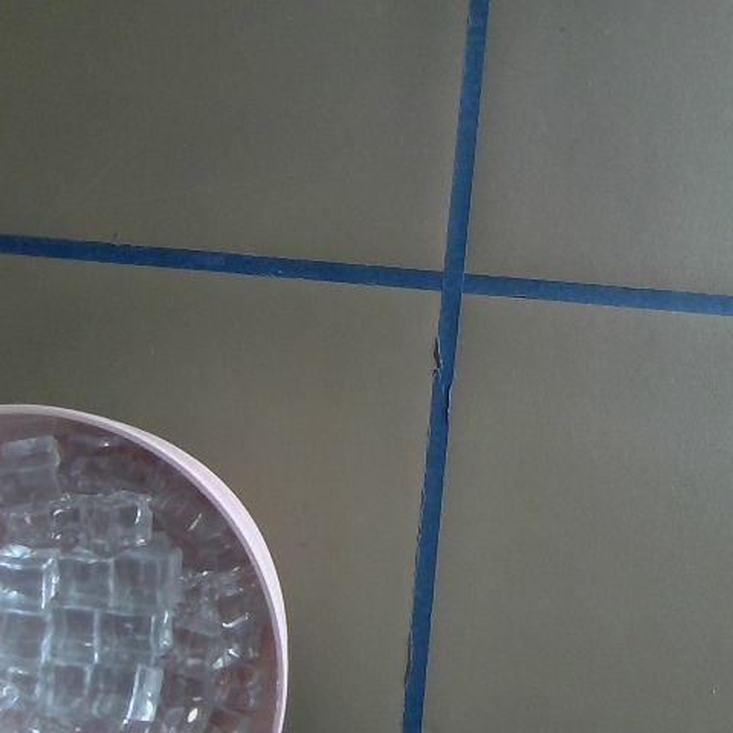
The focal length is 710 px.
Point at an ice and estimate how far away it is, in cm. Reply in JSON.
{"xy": [22, 573], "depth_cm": 30.0}
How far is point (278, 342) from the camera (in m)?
0.36
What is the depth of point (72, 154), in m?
0.36
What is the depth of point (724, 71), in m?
0.35
